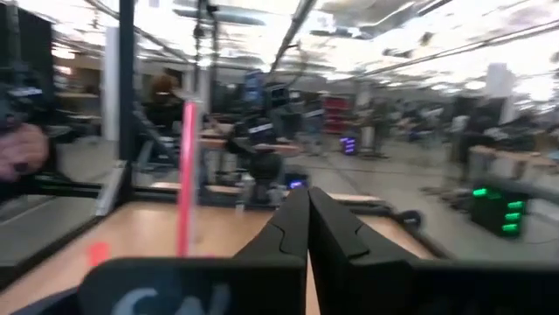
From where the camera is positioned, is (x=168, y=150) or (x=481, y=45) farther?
(x=481, y=45)

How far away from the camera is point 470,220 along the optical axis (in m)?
3.347

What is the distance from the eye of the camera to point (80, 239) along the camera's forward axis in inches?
20.48

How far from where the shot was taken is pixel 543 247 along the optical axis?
2.823 metres

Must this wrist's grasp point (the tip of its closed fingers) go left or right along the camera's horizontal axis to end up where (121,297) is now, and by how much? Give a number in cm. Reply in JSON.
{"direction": "left", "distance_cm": 2.9}

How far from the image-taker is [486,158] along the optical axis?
11.421ft

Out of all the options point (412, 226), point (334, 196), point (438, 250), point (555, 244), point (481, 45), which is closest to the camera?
point (438, 250)

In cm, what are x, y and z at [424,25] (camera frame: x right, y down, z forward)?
(229.9, -205.1, 440.7)

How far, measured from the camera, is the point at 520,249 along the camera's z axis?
2715 mm

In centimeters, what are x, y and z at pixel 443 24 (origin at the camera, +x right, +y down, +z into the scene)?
(255.1, -203.4, 433.7)

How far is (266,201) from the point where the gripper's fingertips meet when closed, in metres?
0.690

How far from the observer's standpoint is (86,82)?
426.4cm

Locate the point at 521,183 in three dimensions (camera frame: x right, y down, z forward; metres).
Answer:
(2.764, 0.313, 3.171)

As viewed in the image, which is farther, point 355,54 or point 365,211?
point 355,54

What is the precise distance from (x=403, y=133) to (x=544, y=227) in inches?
88.71

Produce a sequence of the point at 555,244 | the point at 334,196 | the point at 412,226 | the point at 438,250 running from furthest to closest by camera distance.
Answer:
the point at 555,244 → the point at 334,196 → the point at 412,226 → the point at 438,250

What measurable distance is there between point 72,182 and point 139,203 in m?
0.206

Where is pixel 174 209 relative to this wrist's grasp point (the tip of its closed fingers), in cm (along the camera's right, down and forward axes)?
(-28.1, 11.9, 61.3)

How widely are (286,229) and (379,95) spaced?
202.22 inches

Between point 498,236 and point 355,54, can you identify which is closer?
point 498,236

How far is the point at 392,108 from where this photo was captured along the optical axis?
189.67 inches

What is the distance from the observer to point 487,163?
346.8 cm

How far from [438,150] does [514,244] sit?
2.189 meters

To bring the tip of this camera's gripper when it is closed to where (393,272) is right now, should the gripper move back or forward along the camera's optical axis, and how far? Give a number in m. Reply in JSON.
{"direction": "back", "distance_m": 0.066}

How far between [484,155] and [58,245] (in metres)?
4.232

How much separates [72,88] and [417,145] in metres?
5.637

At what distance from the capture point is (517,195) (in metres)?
2.982
